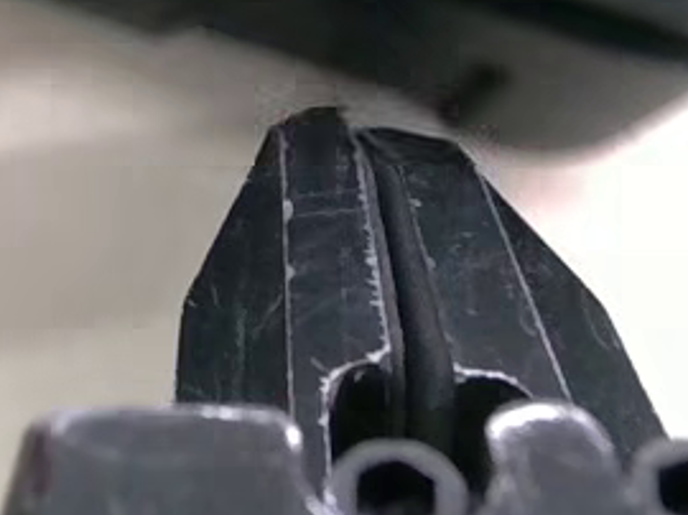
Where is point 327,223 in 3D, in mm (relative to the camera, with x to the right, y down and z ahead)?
(-1, -3, 71)

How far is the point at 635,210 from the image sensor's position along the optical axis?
0.365ft

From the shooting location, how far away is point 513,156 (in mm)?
108

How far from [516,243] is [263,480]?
29 millimetres

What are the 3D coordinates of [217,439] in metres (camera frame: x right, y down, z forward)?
(-0.006, 0.009, 0.051)

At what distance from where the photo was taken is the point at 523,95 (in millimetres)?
97

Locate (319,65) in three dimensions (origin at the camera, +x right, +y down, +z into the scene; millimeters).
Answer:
(-2, -20, 100)

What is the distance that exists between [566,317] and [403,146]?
2.1 cm

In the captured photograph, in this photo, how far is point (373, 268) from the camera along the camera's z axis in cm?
6.8

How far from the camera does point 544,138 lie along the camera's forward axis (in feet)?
0.35

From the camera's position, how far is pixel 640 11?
0.08 m

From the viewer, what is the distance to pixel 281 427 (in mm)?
53

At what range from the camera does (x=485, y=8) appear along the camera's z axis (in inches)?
3.25

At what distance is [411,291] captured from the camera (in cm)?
6.7
